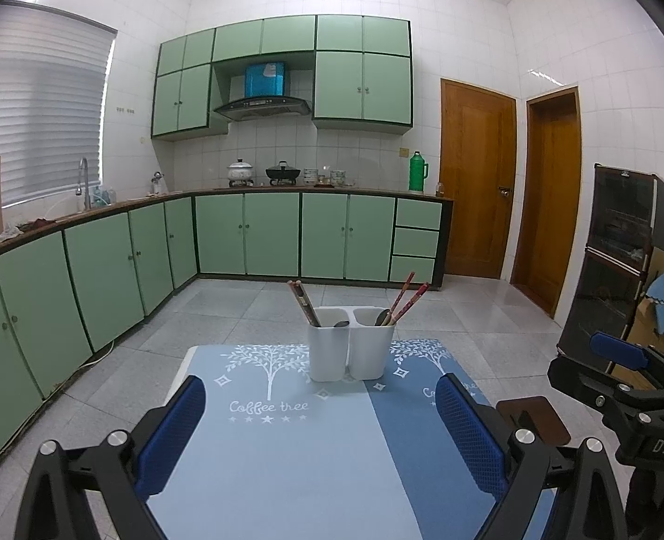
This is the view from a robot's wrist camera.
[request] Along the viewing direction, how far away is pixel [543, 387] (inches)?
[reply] It's about 44.5 in away.
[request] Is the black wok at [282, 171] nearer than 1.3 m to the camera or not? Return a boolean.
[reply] False
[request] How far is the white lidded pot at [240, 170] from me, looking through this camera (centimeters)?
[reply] The white lidded pot at [240, 170] sits about 231.7 cm away.
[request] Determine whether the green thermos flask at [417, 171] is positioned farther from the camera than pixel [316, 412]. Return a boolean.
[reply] True
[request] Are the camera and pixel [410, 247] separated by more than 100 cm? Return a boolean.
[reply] True
